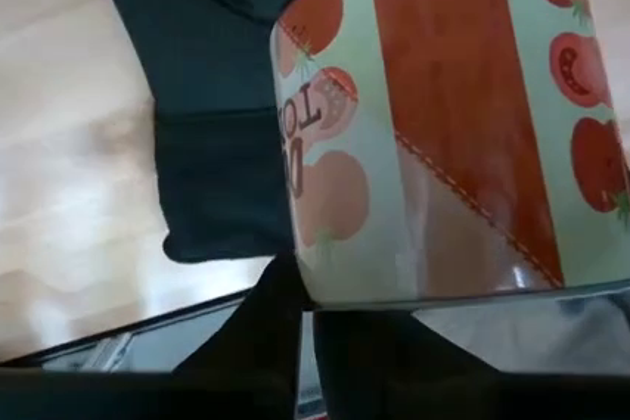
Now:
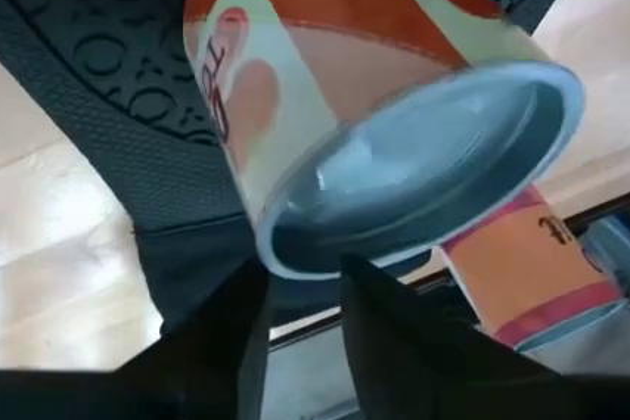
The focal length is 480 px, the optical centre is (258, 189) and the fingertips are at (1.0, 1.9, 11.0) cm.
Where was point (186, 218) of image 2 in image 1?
[210, 106]
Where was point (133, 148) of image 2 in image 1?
[171, 8]
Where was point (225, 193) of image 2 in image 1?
[253, 82]
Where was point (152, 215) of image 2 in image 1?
[177, 99]
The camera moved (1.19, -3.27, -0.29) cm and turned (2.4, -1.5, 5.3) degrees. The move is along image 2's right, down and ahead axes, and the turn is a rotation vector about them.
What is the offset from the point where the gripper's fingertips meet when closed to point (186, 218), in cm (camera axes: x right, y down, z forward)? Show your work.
Same point in image 1: (210, 106)
Lens distortion: small
Without the rotation = (210, 106) rotated by (-2.4, 1.5, -5.3) degrees = (216, 131)
Disparity in y = 131 − 218 = -87 px
Pixels from centre = 131 − 189 = -58 px
Depth = (focal length × move down − pixels from centre × move ahead) / disparity = (480 × (-3.27) − (-58) × (-0.29)) / (-87) = (-1569.6 − 16.82) / (-87) = -1586.42 / (-87) = 18.2 cm
Right of the camera = (x − centre x) × depth / focal length = (186 − 258) × 18.2 / 480 = -2.7 cm
Down from the camera = (y − centre y) × depth / focal length = (218 − 189) × 18.2 / 480 = 1.1 cm
From the fingertips = (right, down, depth) − fingertips = (-2.7, 1.1, 18.2) − (1.0, 1.9, 11.0) = (-3.7, -0.8, 7.2) cm
If I closed now, would that point be between the fingertips? no
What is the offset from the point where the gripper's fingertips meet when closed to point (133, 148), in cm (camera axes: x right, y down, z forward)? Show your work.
Same point in image 1: (171, 8)
Lens distortion: small
Without the rotation = (171, 8) rotated by (-2.4, 1.5, -5.3) degrees = (170, 39)
Disparity in y = 39 − 148 = -109 px
Pixels from centre = 39 − 189 = -150 px
Depth = (focal length × move down − pixels from centre × move ahead) / disparity = (480 × (-3.27) − (-150) × (-0.29)) / (-109) = (-1569.6 − 43.5) / (-109) = -1613.1 / (-109) = 14.8 cm
Right of the camera = (x − centre x) × depth / focal length = (133 − 258) × 14.8 / 480 = -3.9 cm
Down from the camera = (y − centre y) × depth / focal length = (148 − 189) × 14.8 / 480 = -1.3 cm
From the fingertips = (right, down, depth) − fingertips = (-3.9, -1.3, 14.8) − (1.0, 1.9, 11.0) = (-4.9, -3.2, 3.8) cm
If I closed now, would that point be between the fingertips? no
